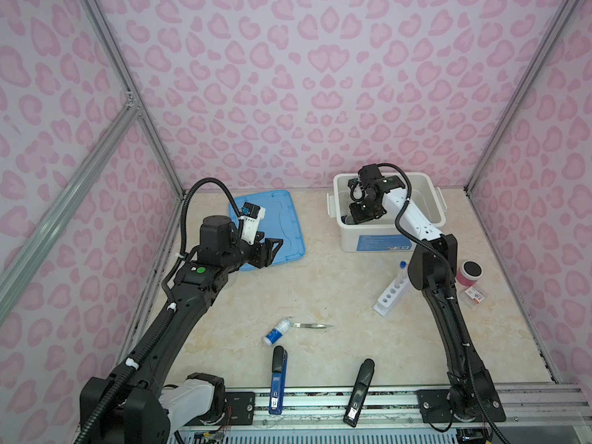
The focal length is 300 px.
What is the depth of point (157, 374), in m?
0.426
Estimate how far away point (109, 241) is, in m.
0.863
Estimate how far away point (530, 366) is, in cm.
81.5
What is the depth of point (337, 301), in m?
0.938
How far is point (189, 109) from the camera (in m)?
0.994
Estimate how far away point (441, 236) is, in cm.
68.7
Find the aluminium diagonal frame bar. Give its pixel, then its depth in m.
(129, 112), 0.895 m
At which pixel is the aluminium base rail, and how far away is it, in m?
(522, 403), 0.756 m
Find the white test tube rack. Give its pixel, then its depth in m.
(384, 302), 0.877 m
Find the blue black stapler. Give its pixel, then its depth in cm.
(279, 353), 78.5 cm
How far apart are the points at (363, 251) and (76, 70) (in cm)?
92.9
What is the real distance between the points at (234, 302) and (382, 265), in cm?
48.7
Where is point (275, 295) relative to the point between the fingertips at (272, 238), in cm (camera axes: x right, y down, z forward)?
-0.8, 18.9, 14.0
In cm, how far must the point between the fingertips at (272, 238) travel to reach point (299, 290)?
24.4
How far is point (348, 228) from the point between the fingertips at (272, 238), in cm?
24.6
